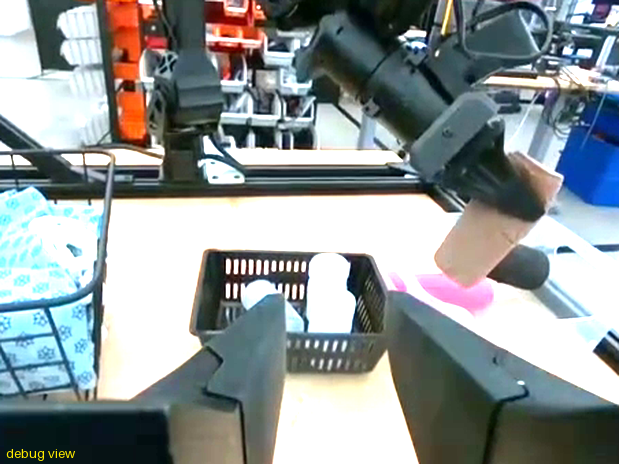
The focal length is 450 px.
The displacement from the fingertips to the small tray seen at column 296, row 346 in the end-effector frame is 0.7 centimeters left, 13.4 centimeters down and 17.7 centimeters forward.
